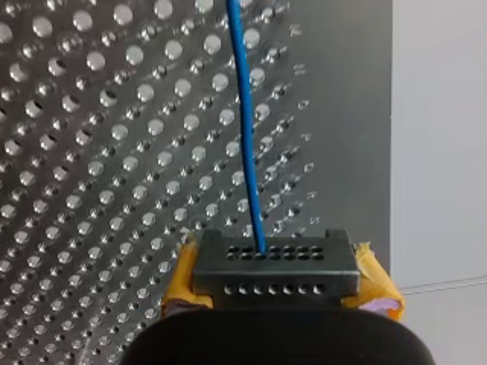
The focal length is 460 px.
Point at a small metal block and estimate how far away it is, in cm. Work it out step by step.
Pixel: (303, 274)
Endpoints: (195, 268), (356, 268)
Size in the image = 356 - 195 = 161 px
True size: about 4.3 cm
Distance from the camera = focal length * true size / size in the image = 460 * 4.3 / 161 = 12.3 cm
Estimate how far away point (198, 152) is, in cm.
26.6
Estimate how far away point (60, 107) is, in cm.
24.6
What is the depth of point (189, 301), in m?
0.119
